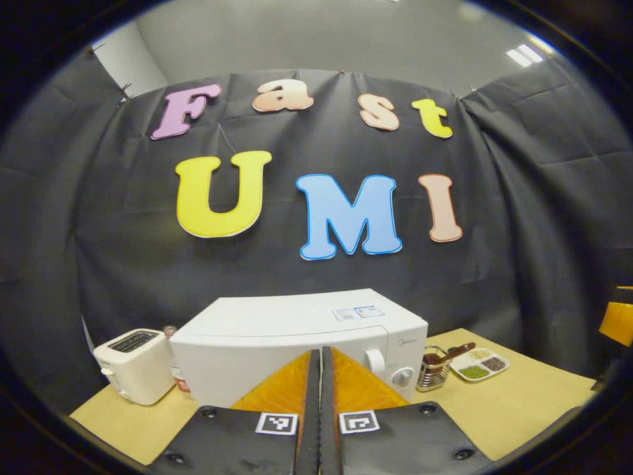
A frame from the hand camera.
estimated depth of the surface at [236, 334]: 323 millimetres
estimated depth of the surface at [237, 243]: 698 millimetres
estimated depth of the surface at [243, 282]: 686 millimetres
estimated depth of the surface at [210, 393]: 280 millimetres
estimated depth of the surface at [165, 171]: 685 millimetres
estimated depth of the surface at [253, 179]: 729 millimetres
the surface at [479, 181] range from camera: 878 millimetres
